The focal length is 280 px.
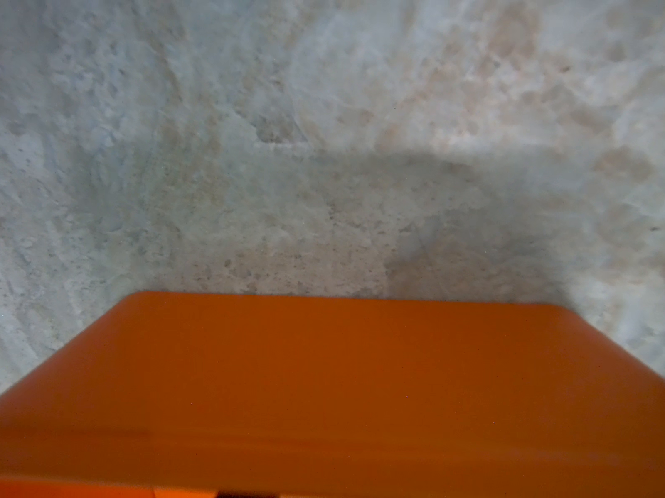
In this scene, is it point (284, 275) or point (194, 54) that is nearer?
point (194, 54)

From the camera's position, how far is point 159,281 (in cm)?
9.9

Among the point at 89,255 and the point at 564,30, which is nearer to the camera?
the point at 564,30

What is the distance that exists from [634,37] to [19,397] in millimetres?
167

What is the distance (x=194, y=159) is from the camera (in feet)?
0.280

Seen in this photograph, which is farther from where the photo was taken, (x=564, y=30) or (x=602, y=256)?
(x=602, y=256)

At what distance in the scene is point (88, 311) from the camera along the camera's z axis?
10.4cm

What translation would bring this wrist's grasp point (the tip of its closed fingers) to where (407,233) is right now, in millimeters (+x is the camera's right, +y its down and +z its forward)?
(30, -58, 1)

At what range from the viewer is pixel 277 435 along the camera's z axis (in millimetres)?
54

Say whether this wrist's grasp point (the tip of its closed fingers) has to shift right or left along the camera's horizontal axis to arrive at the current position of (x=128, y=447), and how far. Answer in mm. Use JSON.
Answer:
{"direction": "left", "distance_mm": 33}

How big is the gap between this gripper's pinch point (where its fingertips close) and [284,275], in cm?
4.6

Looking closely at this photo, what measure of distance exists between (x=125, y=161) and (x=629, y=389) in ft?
0.485

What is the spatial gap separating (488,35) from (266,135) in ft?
0.208

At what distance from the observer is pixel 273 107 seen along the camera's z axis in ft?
0.265

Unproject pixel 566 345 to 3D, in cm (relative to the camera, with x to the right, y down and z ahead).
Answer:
(6.6, 2.6, 8.2)

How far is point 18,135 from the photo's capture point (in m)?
0.083

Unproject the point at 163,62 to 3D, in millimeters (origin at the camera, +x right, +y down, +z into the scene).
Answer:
(-47, -49, 77)

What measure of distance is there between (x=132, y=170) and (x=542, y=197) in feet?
0.419

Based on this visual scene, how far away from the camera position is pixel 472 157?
8.6 centimetres

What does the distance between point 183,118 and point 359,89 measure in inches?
2.05

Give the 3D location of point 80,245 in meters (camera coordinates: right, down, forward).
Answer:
(-0.090, -0.001, 0.095)

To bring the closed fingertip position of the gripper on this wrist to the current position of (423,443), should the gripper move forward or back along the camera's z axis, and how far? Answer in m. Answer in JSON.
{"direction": "back", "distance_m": 0.039}

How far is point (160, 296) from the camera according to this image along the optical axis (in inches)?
3.83

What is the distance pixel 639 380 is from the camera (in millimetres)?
72
